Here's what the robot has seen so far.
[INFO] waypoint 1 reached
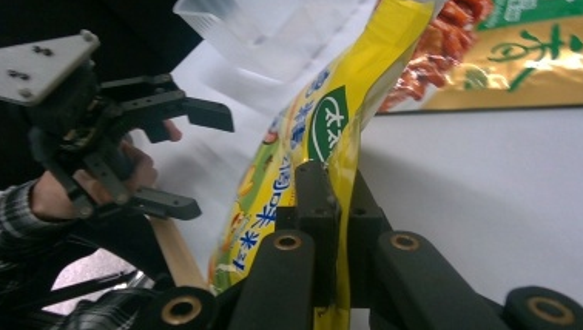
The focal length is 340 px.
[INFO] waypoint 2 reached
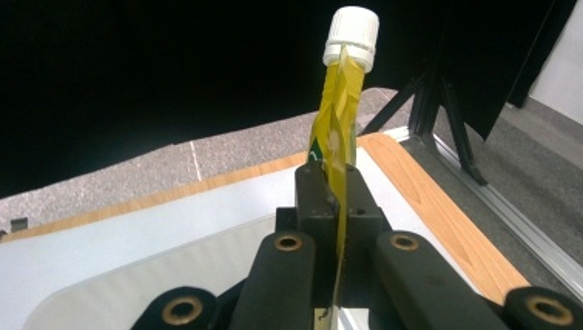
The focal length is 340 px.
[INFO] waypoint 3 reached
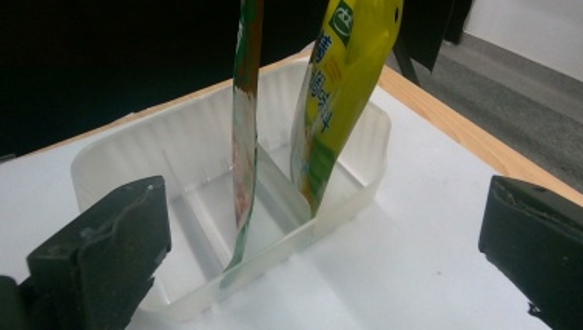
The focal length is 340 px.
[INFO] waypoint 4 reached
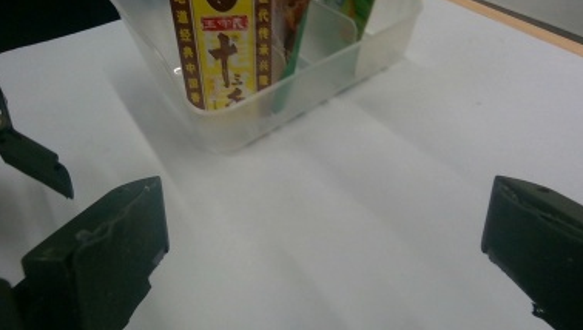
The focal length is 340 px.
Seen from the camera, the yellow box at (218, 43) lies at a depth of 8.3 in.
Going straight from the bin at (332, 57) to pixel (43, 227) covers 9.2 in.
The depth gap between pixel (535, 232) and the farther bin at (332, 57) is 6.9 in.
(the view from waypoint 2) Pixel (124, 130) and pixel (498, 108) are 49.9 in apart.
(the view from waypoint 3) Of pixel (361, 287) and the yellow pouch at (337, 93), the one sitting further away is pixel (361, 287).
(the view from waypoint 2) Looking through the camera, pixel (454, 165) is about 51.9 in away.
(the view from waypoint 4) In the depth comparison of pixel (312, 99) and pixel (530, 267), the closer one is pixel (530, 267).
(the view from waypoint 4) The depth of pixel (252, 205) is 9.0 in.
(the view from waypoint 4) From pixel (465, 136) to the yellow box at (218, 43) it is 7.6 in.
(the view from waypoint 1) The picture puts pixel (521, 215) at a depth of 6.1 in.
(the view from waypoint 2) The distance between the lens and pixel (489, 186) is 47.9 in.
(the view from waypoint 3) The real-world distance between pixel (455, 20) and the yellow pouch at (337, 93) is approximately 69.4 in.
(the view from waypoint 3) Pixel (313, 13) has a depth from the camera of 55.2 in.
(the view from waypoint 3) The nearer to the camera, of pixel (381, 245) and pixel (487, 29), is pixel (381, 245).
